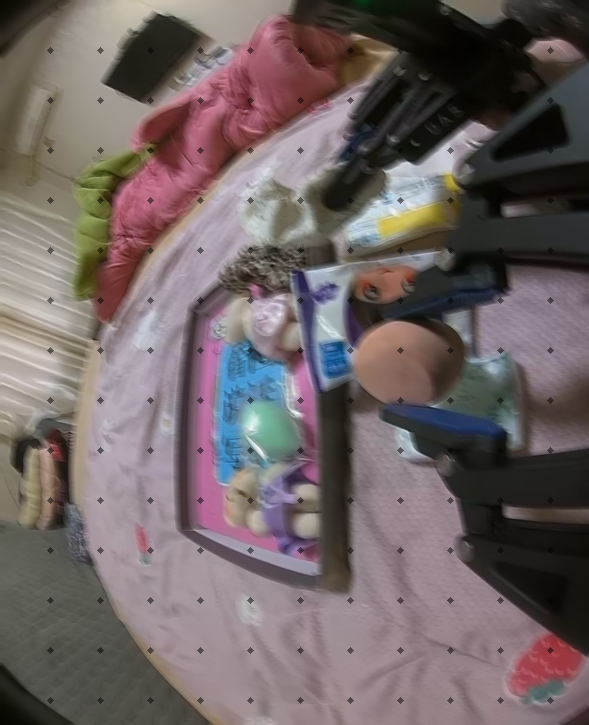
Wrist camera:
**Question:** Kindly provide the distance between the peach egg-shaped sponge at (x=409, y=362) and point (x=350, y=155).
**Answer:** approx. 5.8in

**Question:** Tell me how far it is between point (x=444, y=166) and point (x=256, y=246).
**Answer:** approx. 8.0in

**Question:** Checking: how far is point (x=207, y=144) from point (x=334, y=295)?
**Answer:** approx. 29.5in

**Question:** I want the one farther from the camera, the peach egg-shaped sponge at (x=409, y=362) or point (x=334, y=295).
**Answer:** point (x=334, y=295)

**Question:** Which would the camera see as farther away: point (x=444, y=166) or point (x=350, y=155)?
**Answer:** point (x=444, y=166)

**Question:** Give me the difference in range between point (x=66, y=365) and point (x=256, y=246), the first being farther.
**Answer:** approx. 71.9in

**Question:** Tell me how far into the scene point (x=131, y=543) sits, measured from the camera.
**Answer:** approx. 16.6in

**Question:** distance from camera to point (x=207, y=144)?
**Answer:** approx. 23.8in

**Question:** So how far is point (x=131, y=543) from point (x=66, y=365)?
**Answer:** approx. 98.2in

